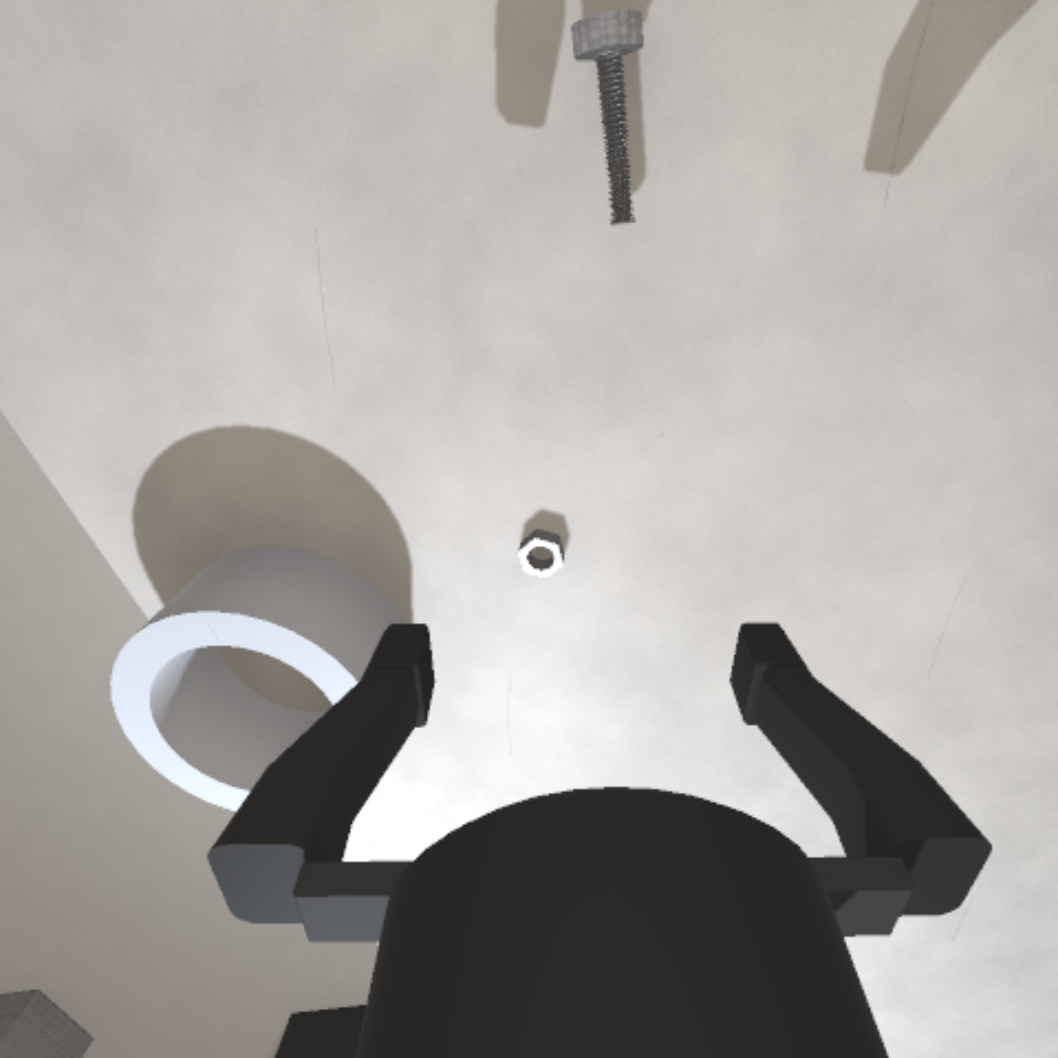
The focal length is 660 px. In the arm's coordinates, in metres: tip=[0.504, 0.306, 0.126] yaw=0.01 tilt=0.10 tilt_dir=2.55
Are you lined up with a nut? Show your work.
Nut: at (536, 563)
Going straight down, the gripper lands at: (591, 495)
Gap right in the image: about -0.021 m
Gap up in the image: about -0.029 m
Image right, in the arm's axes = (cos(yaw), sin(yaw)) = (cos(0.01), sin(0.01)) = (1.000, 0.010)
Image up, in the arm's axes = (-sin(yaw), cos(yaw)) = (-0.010, 1.000)
Move = gap right * image right + gap up * image up = -0.021 * (1.000, 0.010) + (-0.029) * (-0.010, 1.000) = (-0.021, -0.029) m
Target = tip + move = (0.504, 0.306) + (-0.021, -0.029) = (0.483, 0.277) m
Distance to move = sqrt((-0.021)^2 + (-0.029)^2) = 0.036 m
Lined up (within 0.02 m)? 0.036 >= 0.02, so no
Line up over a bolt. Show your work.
Bolt: at (609, 47)
Going straight down, the gripper lands at: (591, 495)
Gap right in the image: about 0.001 m
Gap up in the image: about 0.138 m
Image right, in the arm's axes = (cos(yaw), sin(yaw)) = (cos(0.01), sin(0.01)) = (1.000, 0.010)
Image up, in the arm's axes = (-sin(yaw), cos(yaw)) = (-0.010, 1.000)
Move = gap right * image right + gap up * image up = 0.001 * (1.000, 0.010) + 0.138 * (-0.010, 1.000) = (0.000, 0.138) m
Target = tip + move = (0.504, 0.306) + (0.000, 0.138) = (0.504, 0.444) m
Distance to move = sqrt(0.000^2 + 0.138^2) = 0.138 m
Lined up before the move (within 0.02 m)? 0.138 >= 0.02, so no
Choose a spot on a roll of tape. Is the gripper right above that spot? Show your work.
Roll of tape: at (201, 691)
Going straight down, the gripper lands at: (591, 495)
Gap right in the image: about -0.167 m
Gap up in the image: about -0.090 m
Image right, in the arm's axes = (cos(yaw), sin(yaw)) = (cos(0.01), sin(0.01)) = (1.000, 0.010)
Image up, in the arm's axes = (-sin(yaw), cos(yaw)) = (-0.010, 1.000)
Move = gap right * image right + gap up * image up = -0.167 * (1.000, 0.010) + (-0.090) * (-0.010, 1.000) = (-0.166, -0.092) m
Target = tip + move = (0.504, 0.306) + (-0.166, -0.092) = (0.338, 0.214) m
Distance to move = sqrt((-0.166)^2 + (-0.092)^2) = 0.190 m
Lined up (within 0.02 m)? 0.190 >= 0.02, so no
